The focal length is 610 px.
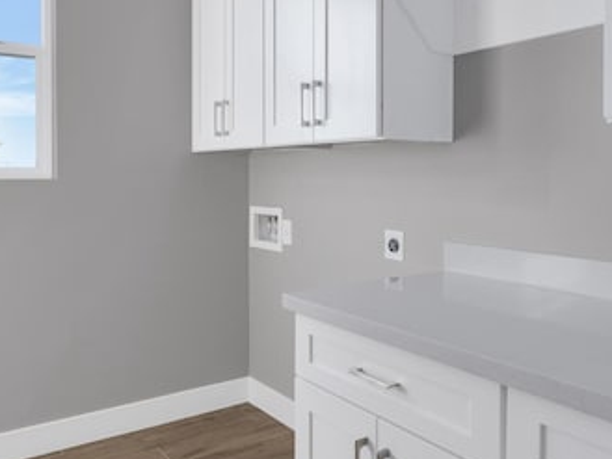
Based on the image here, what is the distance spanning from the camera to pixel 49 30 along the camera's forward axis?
2.92m

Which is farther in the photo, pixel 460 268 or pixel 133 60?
pixel 133 60

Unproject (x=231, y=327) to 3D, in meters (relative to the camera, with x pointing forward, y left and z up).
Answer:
(3.46, 0.38, -0.53)

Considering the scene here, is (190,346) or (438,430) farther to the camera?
(190,346)

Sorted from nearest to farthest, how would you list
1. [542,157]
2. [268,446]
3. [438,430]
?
[438,430], [542,157], [268,446]

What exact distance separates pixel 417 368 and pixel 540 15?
111 cm

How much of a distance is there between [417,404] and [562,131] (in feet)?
2.93

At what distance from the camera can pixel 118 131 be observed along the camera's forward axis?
309 centimetres

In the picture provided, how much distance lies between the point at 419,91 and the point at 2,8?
78.6 inches

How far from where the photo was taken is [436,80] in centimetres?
196

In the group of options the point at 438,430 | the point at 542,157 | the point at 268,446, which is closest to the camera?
the point at 438,430

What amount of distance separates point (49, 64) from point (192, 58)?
0.65 m

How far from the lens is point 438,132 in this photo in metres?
1.97

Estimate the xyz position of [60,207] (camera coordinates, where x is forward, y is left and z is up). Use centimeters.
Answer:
(301, 109, 11)

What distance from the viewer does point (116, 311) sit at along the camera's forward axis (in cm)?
317

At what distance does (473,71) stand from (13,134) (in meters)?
2.08

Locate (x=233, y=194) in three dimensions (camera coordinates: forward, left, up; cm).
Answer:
(340, 37, 20)

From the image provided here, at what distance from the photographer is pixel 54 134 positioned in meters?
2.95

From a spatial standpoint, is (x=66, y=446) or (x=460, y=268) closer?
(x=460, y=268)

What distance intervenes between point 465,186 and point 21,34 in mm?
2131

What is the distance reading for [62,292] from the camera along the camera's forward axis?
3048 millimetres

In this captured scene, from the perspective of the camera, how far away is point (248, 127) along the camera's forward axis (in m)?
2.65

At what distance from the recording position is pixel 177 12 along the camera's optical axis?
3.19 m
